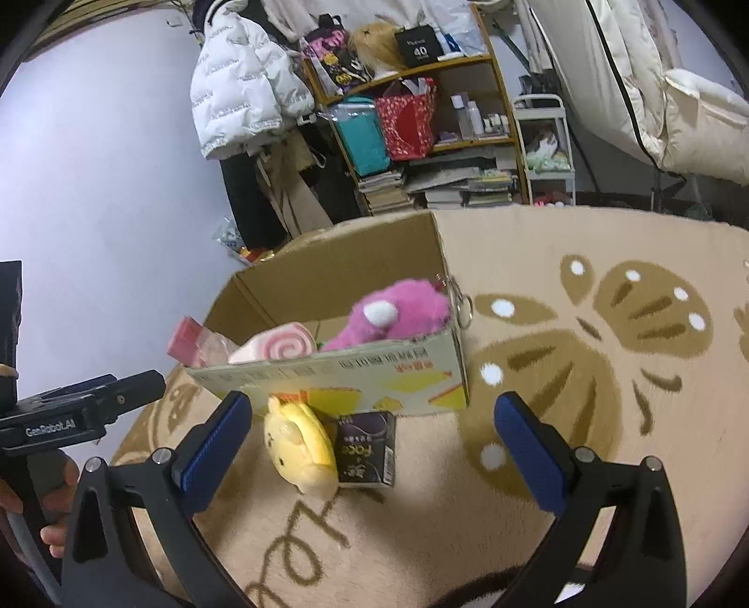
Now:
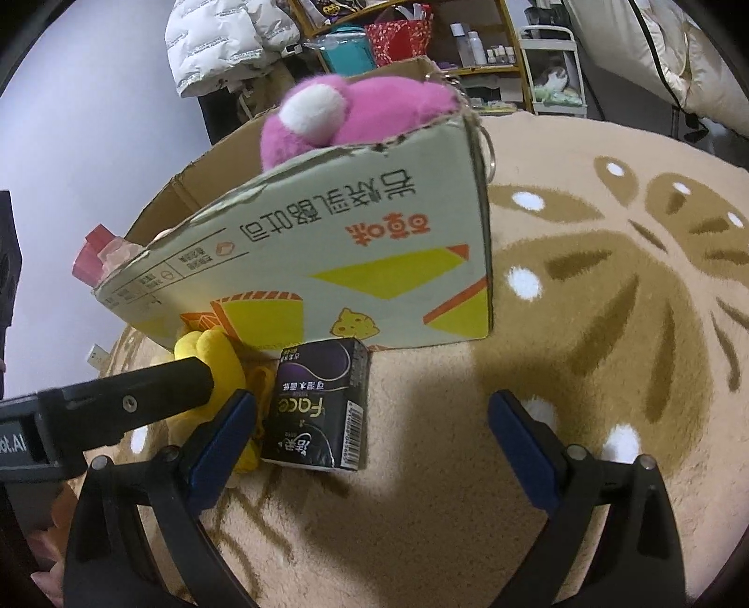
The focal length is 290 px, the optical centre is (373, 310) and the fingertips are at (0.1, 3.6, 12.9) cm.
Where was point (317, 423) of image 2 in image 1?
[368, 460]
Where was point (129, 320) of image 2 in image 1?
[217, 390]
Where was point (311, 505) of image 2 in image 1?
[360, 510]
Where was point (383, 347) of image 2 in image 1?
[403, 415]
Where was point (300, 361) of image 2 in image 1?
[354, 424]
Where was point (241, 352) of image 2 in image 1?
[319, 418]
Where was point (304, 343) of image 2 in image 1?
[356, 413]
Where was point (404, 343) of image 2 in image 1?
[416, 413]
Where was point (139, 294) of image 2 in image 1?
[240, 379]
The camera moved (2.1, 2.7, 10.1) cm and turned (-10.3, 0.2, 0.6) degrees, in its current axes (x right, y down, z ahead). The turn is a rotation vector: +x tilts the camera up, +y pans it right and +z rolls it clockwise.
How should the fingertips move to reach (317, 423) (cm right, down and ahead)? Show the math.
Same point in image 1: (368, 460)
Lens distortion: large, but it has little effect on this depth
Without the rotation = (368, 460) rotated by (10.3, -0.2, -0.6) degrees = (369, 399)
Shift in x = 369 - 317 = 52 px
Pixels from centre = 369 - 373 = -4 px
Depth = (focal length * move right - pixels from centre * move ahead) / shift = (290 * 2.1 - (-4) * 10.1) / 52 = (609 - (-40.4)) / 52 = 649.4 / 52 = 12.5 cm
Right of the camera ≈ -2.6 cm
Down from the camera ≈ 5.2 cm
From the fingertips = (right, down, depth) - fingertips = (-2.6, 5.2, 12.5) - (0.1, 3.6, 12.9) = (-2.7, 1.6, -0.4) cm
Would closing now pinch that exact spot? maybe
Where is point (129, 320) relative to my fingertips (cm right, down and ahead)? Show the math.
Same point in image 1: (217, 390)
Lens distortion: too large to triangulate
Depth by eye ≈ 15.2 cm
Right of the camera ≈ -17.3 cm
Down from the camera ≈ 0.7 cm
From the fingertips = (right, down, depth) - fingertips = (-17.3, 0.7, 15.2) - (0.1, 3.6, 12.9) = (-17.4, -2.9, 2.3) cm
Would closing now pinch that exact spot? no
